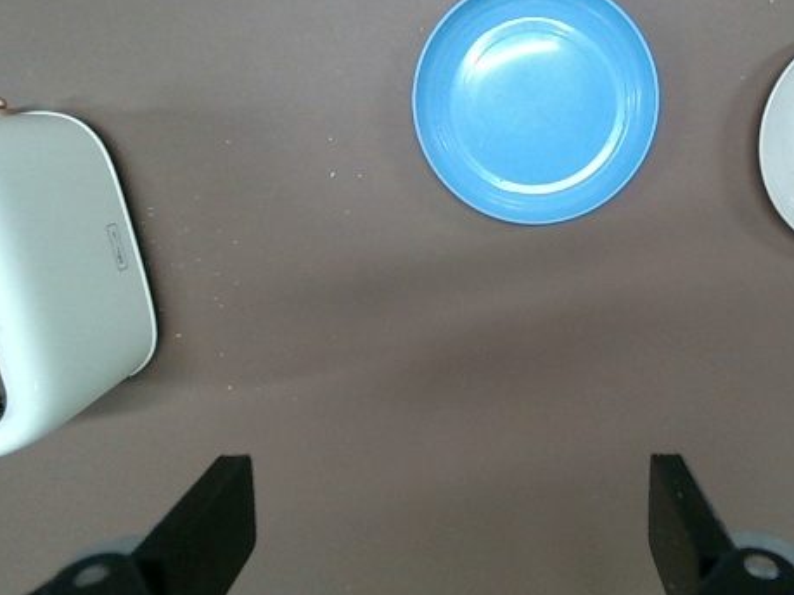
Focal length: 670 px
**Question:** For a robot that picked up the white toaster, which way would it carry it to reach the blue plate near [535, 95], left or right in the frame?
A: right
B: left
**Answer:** A

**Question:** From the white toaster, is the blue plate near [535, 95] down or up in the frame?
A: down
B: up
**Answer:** B

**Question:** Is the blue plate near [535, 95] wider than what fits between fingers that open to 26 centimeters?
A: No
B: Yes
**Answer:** A

